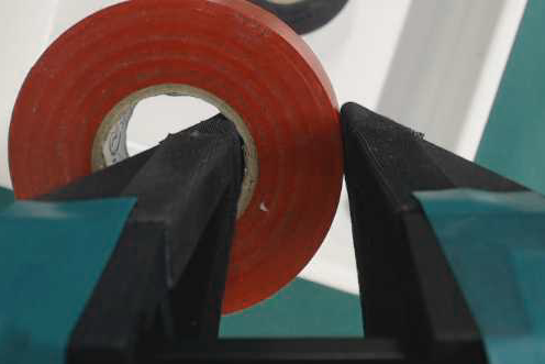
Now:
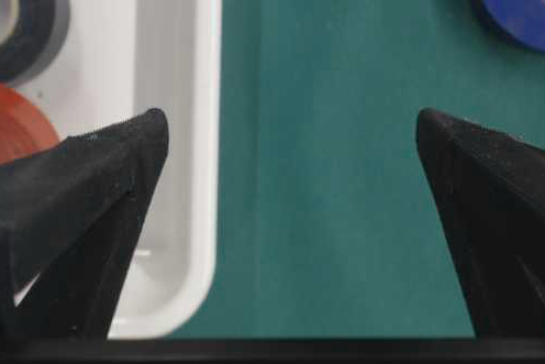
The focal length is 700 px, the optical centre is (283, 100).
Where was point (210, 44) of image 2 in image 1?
[501, 61]
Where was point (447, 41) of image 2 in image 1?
out of view
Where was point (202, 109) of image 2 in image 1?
[477, 115]
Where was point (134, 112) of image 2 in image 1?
[383, 88]
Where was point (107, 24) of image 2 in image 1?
[382, 4]
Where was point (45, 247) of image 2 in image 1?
on the gripper
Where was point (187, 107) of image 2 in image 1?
[456, 106]
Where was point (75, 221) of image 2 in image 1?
on the gripper
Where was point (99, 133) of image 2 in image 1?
on the gripper
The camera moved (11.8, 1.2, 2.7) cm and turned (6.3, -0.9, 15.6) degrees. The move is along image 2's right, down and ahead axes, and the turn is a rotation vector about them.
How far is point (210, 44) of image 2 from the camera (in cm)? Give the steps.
In image 1: (501, 61)
Lens distortion: small
Without the rotation = (501, 61) rotated by (-6.3, 0.9, -15.6) degrees = (504, 78)
Disparity in x = 504 − 210 = 294 px
Pixels from centre = 504 − 283 = 221 px
Depth = (focal length × move right − pixels from centre × move ahead) ÷ disparity = (700 × 11.8 − 221 × 2.7) ÷ 294 = (8260 − 596.7) ÷ 294 = 7663.3 ÷ 294 = 26.1 cm
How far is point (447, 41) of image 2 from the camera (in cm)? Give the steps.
In image 1: out of view, so can't triangulate
Depth by eye ≈ 30.3 cm
